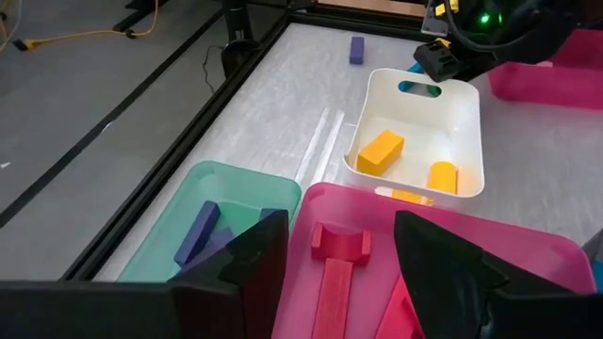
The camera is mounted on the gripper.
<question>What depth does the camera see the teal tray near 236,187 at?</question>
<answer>359 millimeters</answer>
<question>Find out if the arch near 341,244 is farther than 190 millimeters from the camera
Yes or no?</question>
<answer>yes</answer>
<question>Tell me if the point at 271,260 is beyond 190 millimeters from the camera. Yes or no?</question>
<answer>no</answer>
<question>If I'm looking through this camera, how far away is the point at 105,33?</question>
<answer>2434 millimeters</answer>
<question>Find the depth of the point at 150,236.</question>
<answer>289 millimeters</answer>
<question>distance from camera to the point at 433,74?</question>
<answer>384 millimeters</answer>
